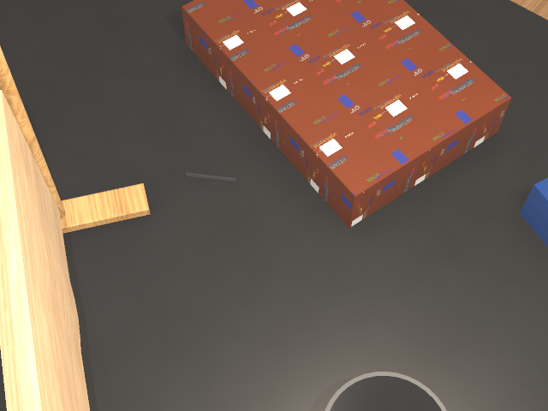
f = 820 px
Distance, the box at pixel (348, 91) to point (392, 388)? Roughly is fine. Don't use digits.
Thirty centimetres.
Distance, point (247, 32) to point (365, 95)? Roughly is fine. Don't use digits.
Fourteen centimetres.
Distance, point (205, 335) to point (60, 243)? Roughly is fine. Don't use digits.
Sixteen centimetres.
Distance, point (202, 265) to point (2, 181)? Roughly is fine. Don't use digits.
Twenty-nine centimetres.
For this image, is the camera closer to the box at pixel (348, 91) or not, when compared with point (392, 388)?
No.
Compute the depth of point (202, 265) in camera coordinates. Roughly is fine. Don't use digits.
Seventy-three centimetres.
Could you check if point (60, 243) is closer to the camera than 30 centimetres?
No.
